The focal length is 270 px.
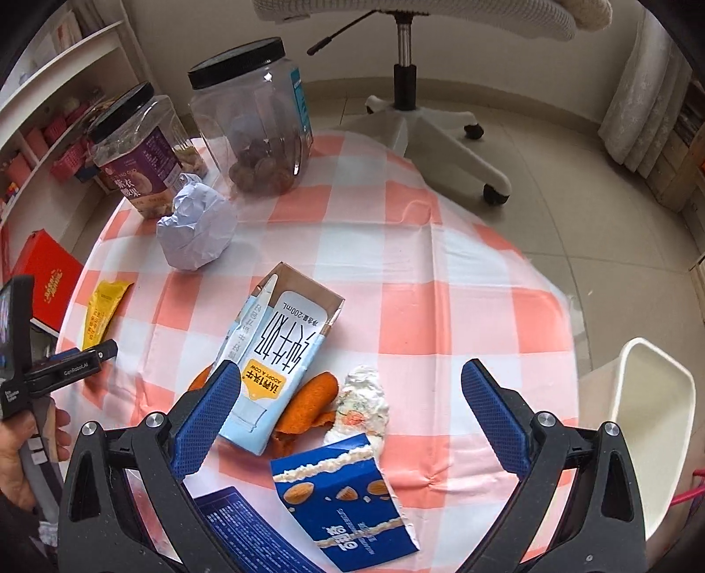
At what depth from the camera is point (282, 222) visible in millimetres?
253

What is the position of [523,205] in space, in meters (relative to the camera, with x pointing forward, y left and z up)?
(0.581, -0.442, 0.214)

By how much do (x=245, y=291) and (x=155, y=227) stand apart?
0.637ft

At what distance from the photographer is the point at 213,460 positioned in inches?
6.28

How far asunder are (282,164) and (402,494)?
1.016ft

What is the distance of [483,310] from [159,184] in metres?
0.355

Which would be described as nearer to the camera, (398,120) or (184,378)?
(184,378)

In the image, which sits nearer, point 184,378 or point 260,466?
point 260,466

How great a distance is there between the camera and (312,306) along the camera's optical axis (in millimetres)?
175

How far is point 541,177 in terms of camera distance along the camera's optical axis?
0.630 m

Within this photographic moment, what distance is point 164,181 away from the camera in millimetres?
240

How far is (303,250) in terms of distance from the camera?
0.774 feet

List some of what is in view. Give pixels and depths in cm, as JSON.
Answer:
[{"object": "milk carton", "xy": [278, 353], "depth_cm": 16.5}]

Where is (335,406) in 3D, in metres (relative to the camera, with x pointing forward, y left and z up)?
(0.170, 0.011, -0.079)

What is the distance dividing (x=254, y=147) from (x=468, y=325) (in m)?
0.250

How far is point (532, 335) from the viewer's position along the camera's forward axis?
0.181 m

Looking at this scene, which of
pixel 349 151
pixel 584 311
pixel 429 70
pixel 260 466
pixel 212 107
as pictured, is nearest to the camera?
pixel 260 466

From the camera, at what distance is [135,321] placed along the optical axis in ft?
0.726
